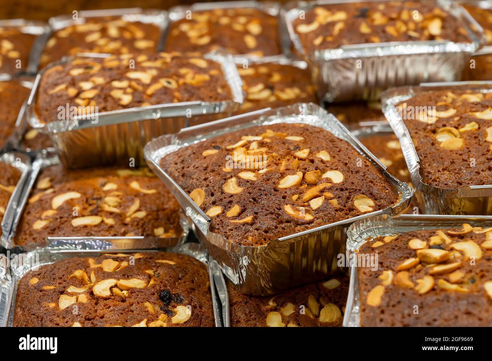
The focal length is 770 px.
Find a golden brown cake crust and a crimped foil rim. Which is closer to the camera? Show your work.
Golden brown cake crust: pixel (280, 182), depth ≈ 39.9 cm
Crimped foil rim: pixel (275, 116), depth ≈ 46.8 cm
Comparison: 39.9 < 46.8
Answer: golden brown cake crust
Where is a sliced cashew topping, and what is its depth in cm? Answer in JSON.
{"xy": [433, 255], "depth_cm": 34.8}
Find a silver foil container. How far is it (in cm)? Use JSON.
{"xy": [282, 251], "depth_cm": 37.6}
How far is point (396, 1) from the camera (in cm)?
54.1
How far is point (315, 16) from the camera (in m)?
0.543
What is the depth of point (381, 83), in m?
0.517
